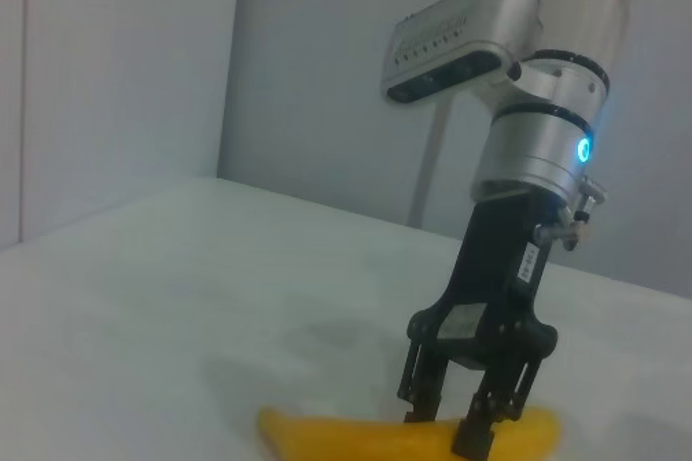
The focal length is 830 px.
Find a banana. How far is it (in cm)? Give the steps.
Pixel: (342, 447)
Opposite edges: (274, 450), (554, 449)
Apparent size = √((554 - 274)² + (450 - 449)²) = 280 px
Physical size ≈ 16.4 cm
Depth = focal length × physical size / apparent size = 830 × 16.4 / 280 = 48.6 cm
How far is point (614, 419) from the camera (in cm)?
56.3
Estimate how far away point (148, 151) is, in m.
0.828
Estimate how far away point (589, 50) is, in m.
0.462
